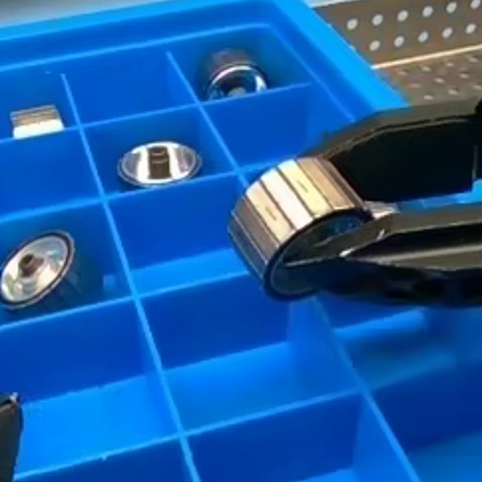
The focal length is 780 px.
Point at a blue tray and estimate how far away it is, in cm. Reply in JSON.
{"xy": [341, 467], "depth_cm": 22.3}
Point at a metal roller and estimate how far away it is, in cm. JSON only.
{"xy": [301, 202], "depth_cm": 18.7}
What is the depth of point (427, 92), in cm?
39.9
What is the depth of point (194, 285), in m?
0.237
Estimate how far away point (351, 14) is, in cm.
39.7
